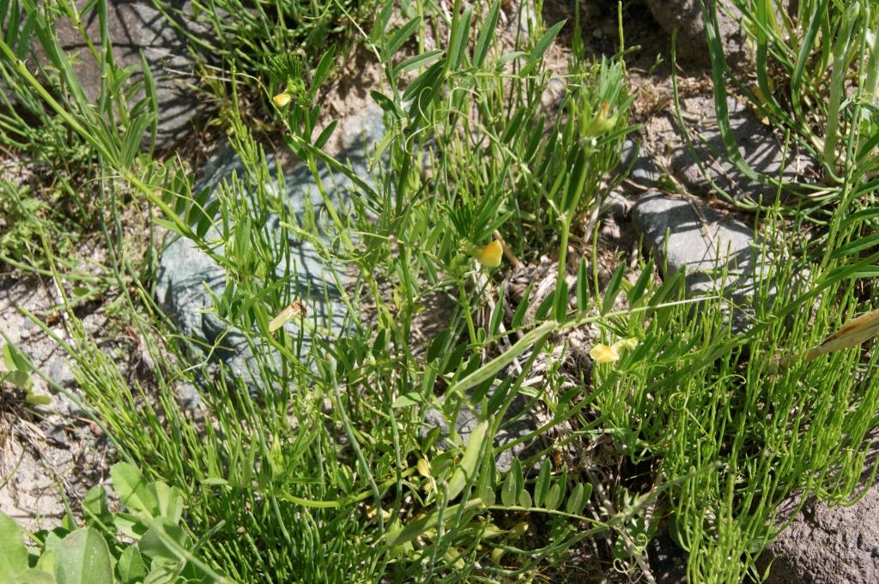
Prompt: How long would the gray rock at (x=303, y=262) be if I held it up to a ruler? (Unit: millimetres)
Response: 145

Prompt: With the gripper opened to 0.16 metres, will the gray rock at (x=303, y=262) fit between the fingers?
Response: Yes

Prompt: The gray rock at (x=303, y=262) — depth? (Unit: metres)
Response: 0.628

